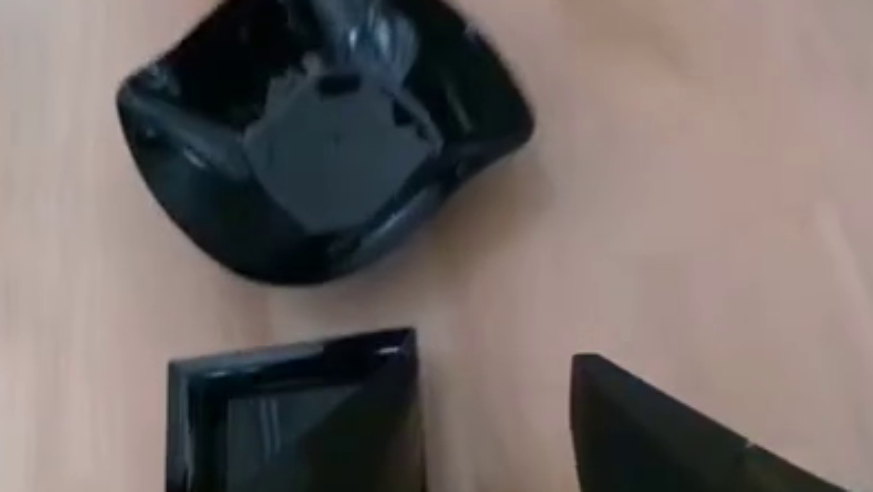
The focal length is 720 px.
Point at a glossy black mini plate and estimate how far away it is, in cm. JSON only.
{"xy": [333, 103], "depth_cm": 17.9}
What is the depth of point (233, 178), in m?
0.178
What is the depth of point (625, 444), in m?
0.082
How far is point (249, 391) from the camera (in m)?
0.174
